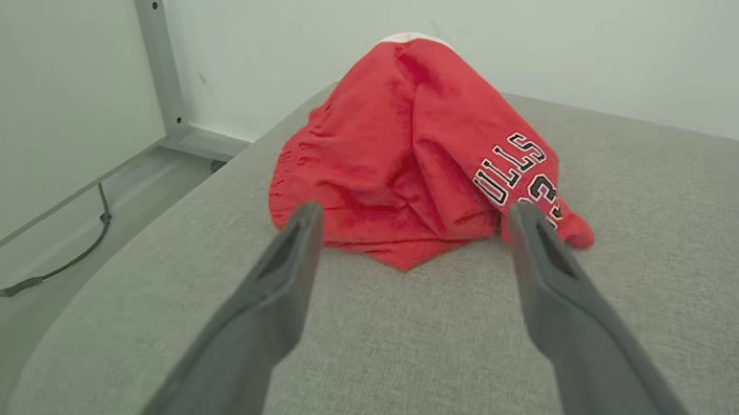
Query: Estimate the distance from the camera to the spot at pixel 303,376. (Unit: m) Tell me briefly.
Result: That's 0.259 m.
Query: How far from the camera would you say the spot at pixel 265,117 is (m)? Tell me briefly.
Result: 0.917 m, roughly.
Query: Of the two, the spot at pixel 416,183 and the spot at pixel 169,112, which is closest to the camera? Tell me briefly.
Result: The spot at pixel 416,183, by the look of it.
Query: How far is the spot at pixel 294,297 from me, looking through this camera (m)? Tell me briefly.
Result: It's about 0.087 m away.
